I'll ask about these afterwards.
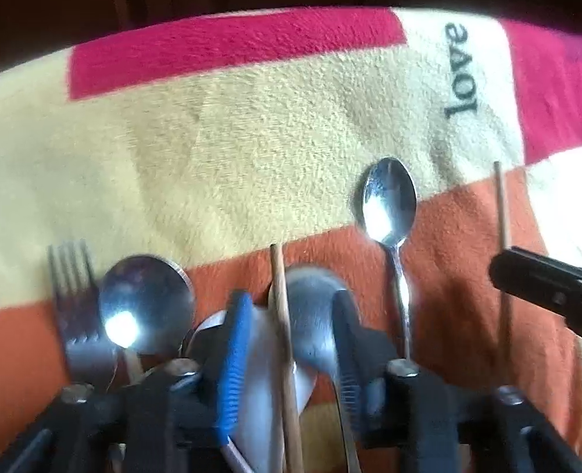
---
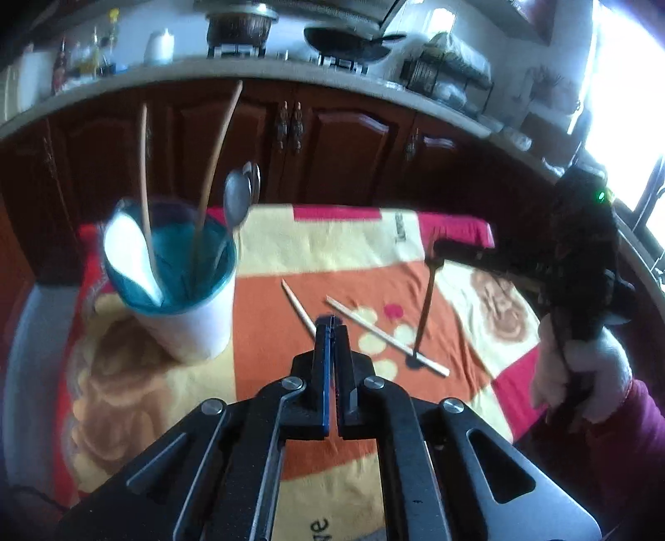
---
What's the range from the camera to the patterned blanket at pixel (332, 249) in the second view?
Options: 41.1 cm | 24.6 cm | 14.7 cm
41.1 cm
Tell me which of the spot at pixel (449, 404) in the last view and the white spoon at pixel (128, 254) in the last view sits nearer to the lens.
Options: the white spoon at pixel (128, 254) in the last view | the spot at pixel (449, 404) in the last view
the spot at pixel (449, 404) in the last view
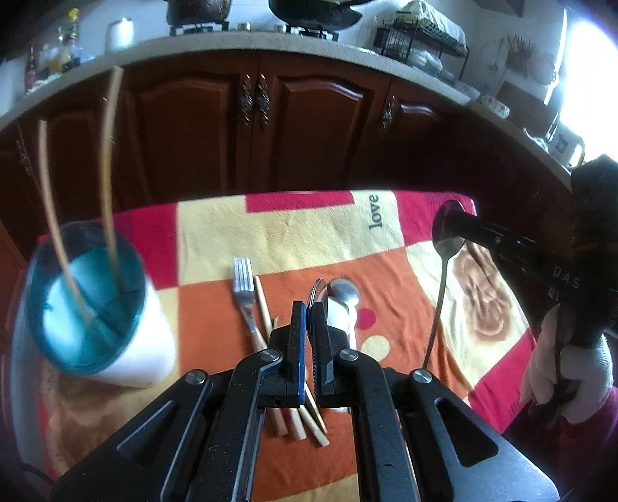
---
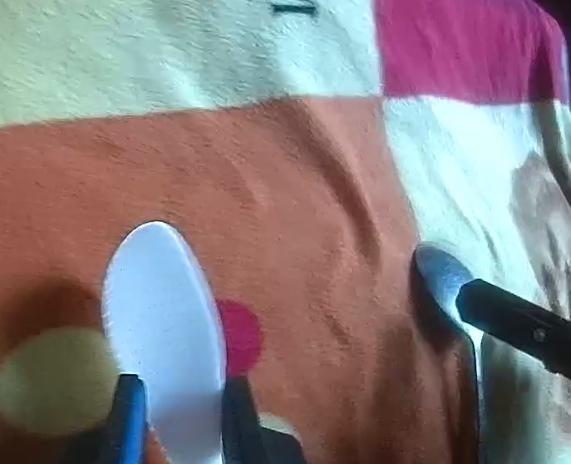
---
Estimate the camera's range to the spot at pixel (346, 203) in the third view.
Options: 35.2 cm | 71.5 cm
35.2 cm
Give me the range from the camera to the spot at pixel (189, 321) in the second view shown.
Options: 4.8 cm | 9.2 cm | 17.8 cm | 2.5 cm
17.8 cm
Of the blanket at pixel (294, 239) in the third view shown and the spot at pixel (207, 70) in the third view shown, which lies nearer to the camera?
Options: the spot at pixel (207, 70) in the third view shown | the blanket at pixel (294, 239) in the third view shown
the blanket at pixel (294, 239) in the third view shown
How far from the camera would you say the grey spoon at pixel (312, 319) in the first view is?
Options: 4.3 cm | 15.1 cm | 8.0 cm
15.1 cm
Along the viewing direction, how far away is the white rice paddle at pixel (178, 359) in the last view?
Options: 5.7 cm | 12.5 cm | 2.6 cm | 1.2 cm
12.5 cm
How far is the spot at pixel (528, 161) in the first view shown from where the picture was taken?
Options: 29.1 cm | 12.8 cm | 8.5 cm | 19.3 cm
19.3 cm
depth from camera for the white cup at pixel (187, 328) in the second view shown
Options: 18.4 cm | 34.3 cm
18.4 cm
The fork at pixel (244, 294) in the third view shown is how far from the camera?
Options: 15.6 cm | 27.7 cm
27.7 cm
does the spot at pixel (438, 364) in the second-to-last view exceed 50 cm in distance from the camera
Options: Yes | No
No
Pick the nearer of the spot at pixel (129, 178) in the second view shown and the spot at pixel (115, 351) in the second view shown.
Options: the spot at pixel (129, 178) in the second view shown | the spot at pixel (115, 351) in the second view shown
the spot at pixel (115, 351) in the second view shown
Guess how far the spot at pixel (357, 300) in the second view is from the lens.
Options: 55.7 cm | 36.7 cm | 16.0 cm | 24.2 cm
36.7 cm
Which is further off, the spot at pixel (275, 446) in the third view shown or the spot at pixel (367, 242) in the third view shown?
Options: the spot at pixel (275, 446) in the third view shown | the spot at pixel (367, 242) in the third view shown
the spot at pixel (367, 242) in the third view shown
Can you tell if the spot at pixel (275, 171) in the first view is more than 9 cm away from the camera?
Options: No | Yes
Yes
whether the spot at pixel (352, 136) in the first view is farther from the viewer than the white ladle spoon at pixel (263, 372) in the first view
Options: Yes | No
Yes
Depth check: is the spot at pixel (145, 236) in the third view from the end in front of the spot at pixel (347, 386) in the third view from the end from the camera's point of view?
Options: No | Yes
No
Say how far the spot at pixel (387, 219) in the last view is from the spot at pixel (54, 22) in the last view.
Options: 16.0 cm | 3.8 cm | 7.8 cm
16.0 cm
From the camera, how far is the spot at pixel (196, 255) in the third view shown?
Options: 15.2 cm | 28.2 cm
28.2 cm
